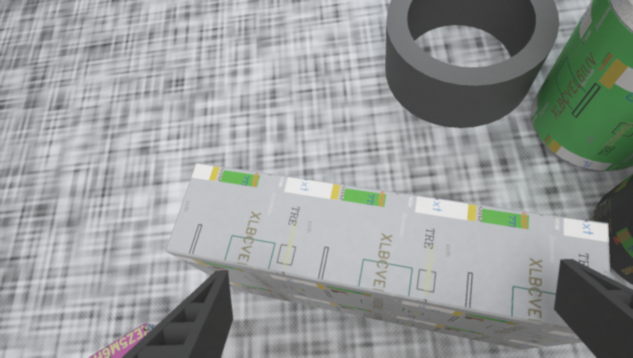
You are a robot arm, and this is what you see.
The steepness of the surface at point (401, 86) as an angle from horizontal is 90°.
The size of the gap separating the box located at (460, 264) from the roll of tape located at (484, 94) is 9.2 cm.
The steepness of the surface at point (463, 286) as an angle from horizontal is 0°.
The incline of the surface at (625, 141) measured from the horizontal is 90°.
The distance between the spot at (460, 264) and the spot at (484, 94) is 13.4 cm.
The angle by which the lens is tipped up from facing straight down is 25°.
